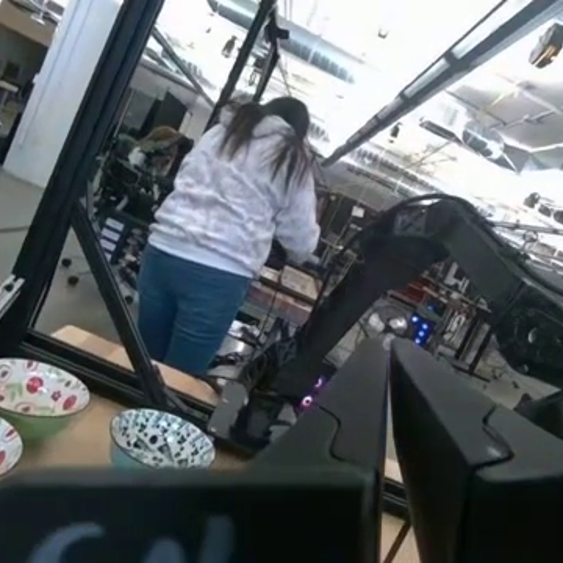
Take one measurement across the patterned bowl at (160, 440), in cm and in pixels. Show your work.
Actual size: about 11.5 cm
Opposite edges: (113, 439), (210, 439)
Size in pixels = 210 - 113 = 97 px
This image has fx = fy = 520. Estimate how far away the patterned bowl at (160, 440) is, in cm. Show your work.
Distance from the camera = focal length * actual size / size in pixels = 520 * 11.5 / 97 = 61.6 cm
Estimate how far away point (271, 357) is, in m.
0.73
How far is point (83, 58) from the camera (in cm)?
388.1
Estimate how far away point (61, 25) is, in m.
3.84
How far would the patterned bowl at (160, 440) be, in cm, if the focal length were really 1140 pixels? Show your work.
Distance from the camera = focal length * actual size / size in pixels = 1140 * 11.5 / 97 = 135.2 cm
